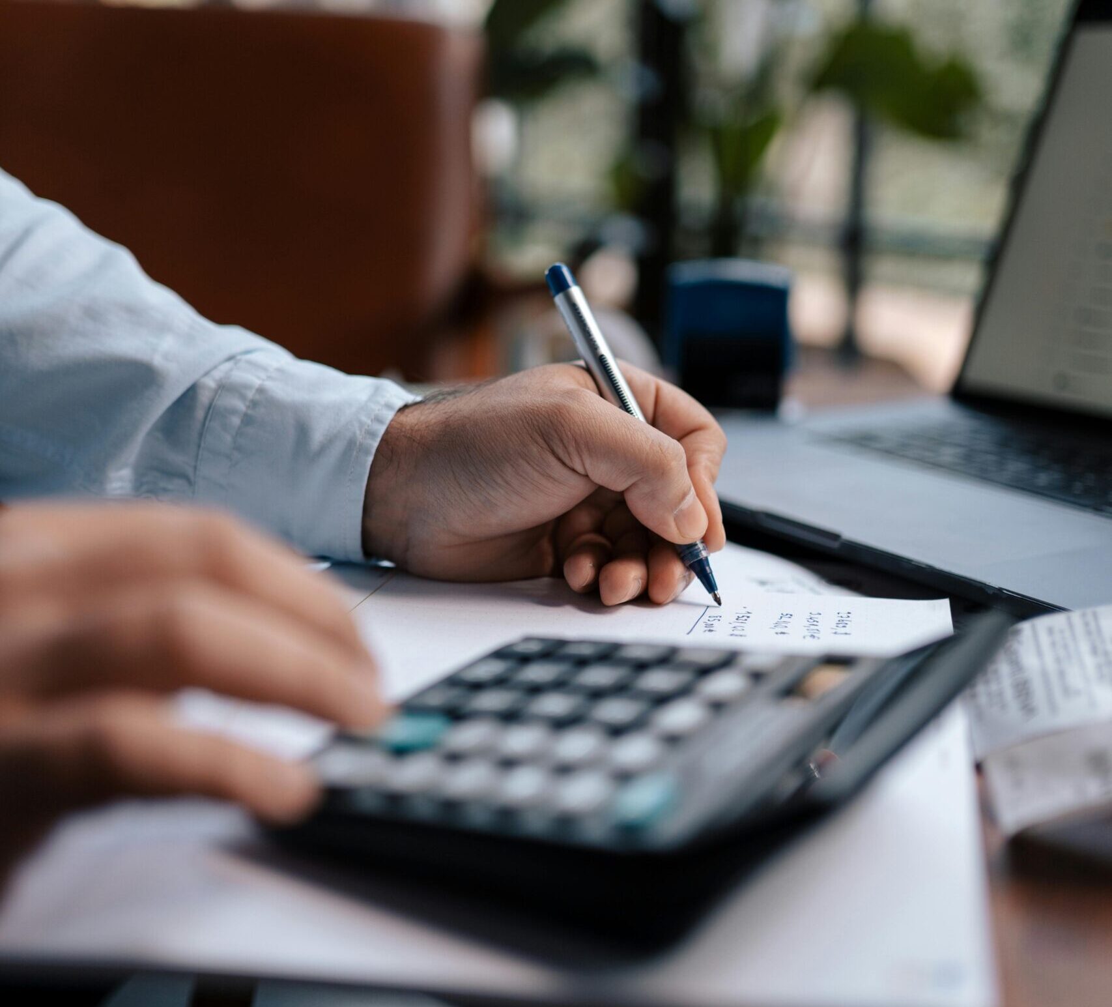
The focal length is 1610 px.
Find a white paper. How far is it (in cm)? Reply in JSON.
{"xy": [683, 621], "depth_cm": 51.1}
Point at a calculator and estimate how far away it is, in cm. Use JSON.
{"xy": [619, 769], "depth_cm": 35.9}
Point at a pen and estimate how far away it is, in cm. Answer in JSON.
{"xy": [612, 386], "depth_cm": 58.7}
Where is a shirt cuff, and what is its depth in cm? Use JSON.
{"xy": [295, 450], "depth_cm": 58.2}
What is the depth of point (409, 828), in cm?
35.2
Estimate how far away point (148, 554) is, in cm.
35.9
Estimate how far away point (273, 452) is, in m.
0.58
